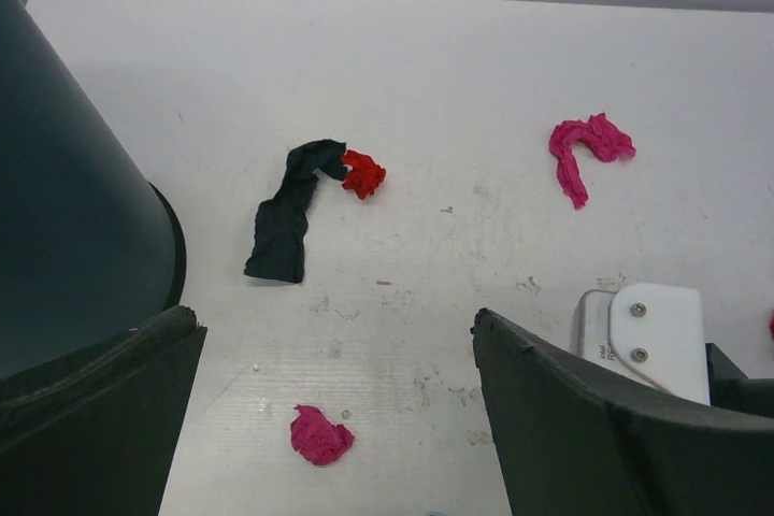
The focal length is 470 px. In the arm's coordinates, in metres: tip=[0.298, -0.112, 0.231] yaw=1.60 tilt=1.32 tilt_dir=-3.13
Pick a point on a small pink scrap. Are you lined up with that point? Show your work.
Small pink scrap: at (323, 440)
Going straight down, the gripper lands at: (332, 408)
Offset right in the picture ~ -0.006 m
Offset up in the picture ~ -0.024 m
Picture right, in the arm's axes = (cos(yaw), sin(yaw)) = (cos(1.60), sin(1.60)) = (-0.029, 1.000)
Picture up, in the arm's axes = (-sin(yaw), cos(yaw)) = (-1.000, -0.029)
Move = offset right * picture right + offset up * picture up = -0.006 * (-0.029, 1.000) + (-0.024) * (-1.000, -0.029) = (0.024, -0.005) m
Target = tip + move = (0.298, -0.112) + (0.024, -0.005) = (0.322, -0.117) m
Length of the move = sqrt(0.024**2 + (-0.005)**2) = 0.025 m
Lined up (within 0.02 m)? 0.025 >= 0.02, so no
